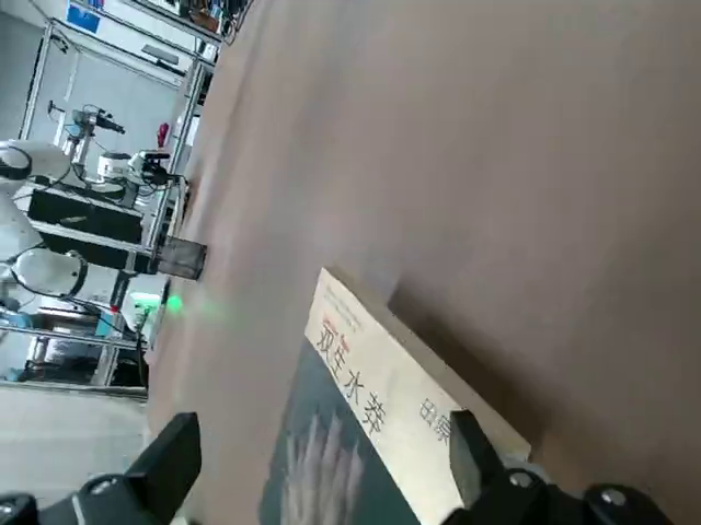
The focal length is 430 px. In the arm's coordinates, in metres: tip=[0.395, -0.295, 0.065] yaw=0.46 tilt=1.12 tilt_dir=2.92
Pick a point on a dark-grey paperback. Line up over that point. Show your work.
Dark-grey paperback: at (351, 439)
Spot straight below the gripper: (402, 419)
Gap right in the picture ≈ -0.075 m
Gap up in the picture ≈ -0.001 m
Picture right, in the arm's axes = (cos(yaw), sin(yaw)) = (cos(0.46), sin(0.46)) = (0.896, 0.444)
Picture up, in the arm's axes = (-sin(yaw), cos(yaw)) = (-0.444, 0.896)
Move = gap right × picture right + gap up × picture up = -0.075 × (0.896, 0.444) + (-0.001) × (-0.444, 0.896) = (-0.067, -0.034) m
Target = tip + move = (0.395, -0.295) + (-0.067, -0.034) = (0.328, -0.329) m
Length of the move = √((-0.067)² + (-0.034)²) = 0.075 m
Lined up before the move (within 0.02 m)? 0.075 ≥ 0.02, so no
